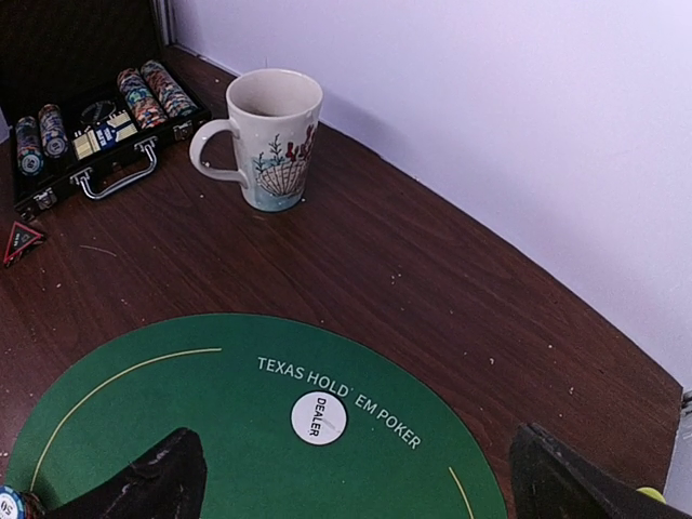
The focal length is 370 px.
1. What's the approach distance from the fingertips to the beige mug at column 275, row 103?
Around 13.1 inches
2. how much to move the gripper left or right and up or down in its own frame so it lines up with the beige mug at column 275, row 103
Left: 3.2 inches, up: 3.7 inches
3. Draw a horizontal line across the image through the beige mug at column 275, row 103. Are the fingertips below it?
Yes
